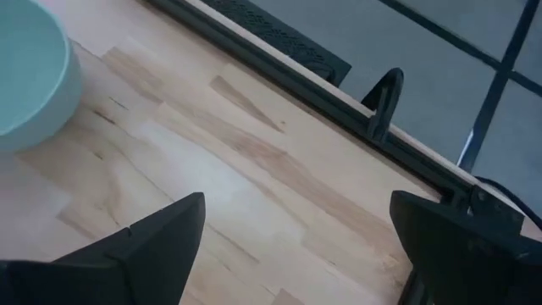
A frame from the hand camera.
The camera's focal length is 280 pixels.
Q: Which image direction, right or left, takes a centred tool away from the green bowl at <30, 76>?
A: right
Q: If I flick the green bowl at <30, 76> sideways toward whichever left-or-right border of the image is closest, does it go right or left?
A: left
